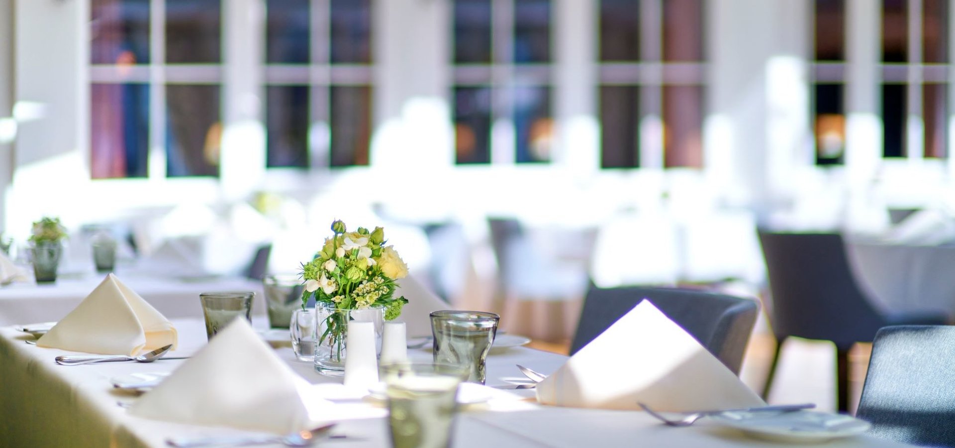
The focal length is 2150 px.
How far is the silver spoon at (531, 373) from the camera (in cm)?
290.6
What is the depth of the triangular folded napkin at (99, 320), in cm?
314.3
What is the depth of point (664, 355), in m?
2.723
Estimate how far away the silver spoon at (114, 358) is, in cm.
302.2
